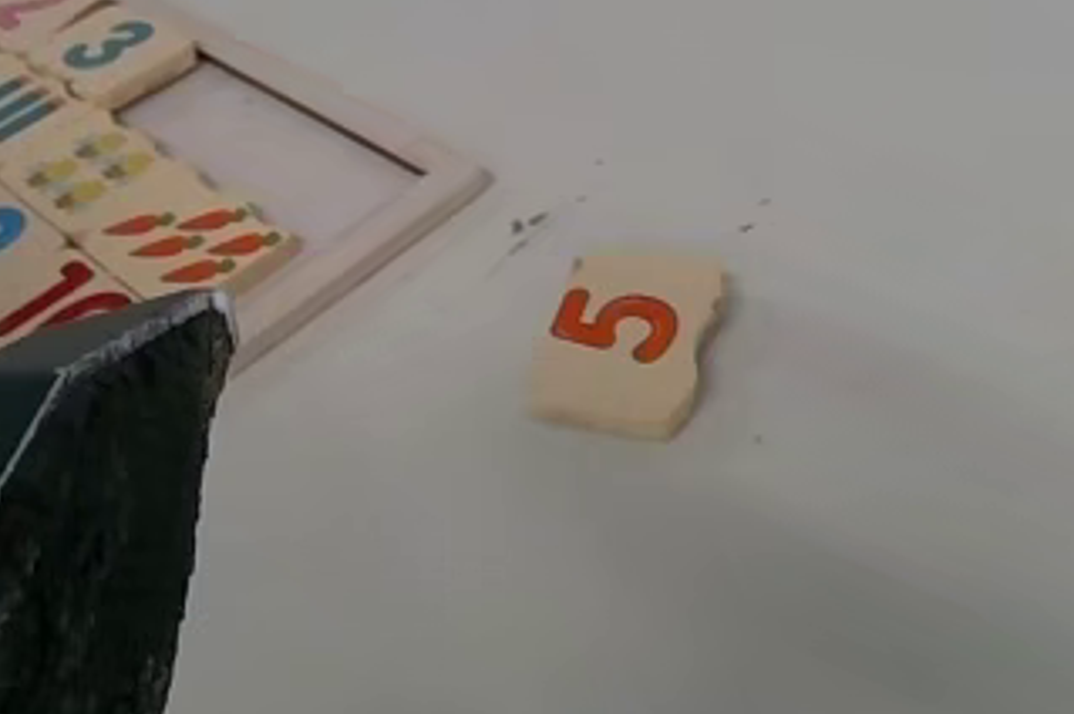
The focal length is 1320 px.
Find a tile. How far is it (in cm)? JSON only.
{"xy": [614, 372], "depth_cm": 21.0}
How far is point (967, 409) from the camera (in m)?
0.197
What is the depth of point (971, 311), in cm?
21.1
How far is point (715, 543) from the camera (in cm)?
18.5
